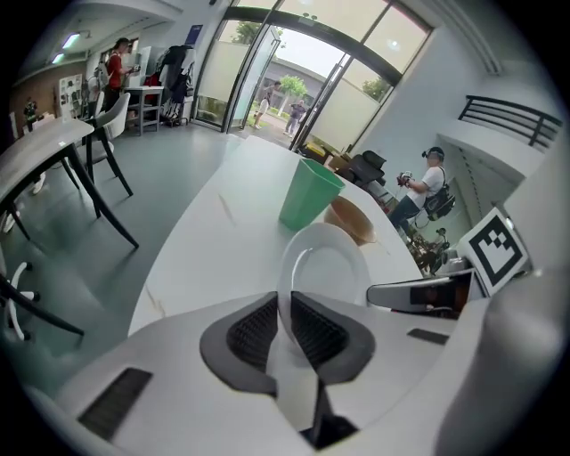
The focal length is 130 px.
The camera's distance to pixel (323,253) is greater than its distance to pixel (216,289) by 1.1 inches.
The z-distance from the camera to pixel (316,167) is 7.2 inches.
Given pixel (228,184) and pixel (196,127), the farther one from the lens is pixel (196,127).
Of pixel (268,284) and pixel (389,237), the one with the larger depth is pixel (389,237).
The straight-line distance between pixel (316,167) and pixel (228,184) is 5.8 inches.
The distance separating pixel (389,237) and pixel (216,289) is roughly 21.1 inches.
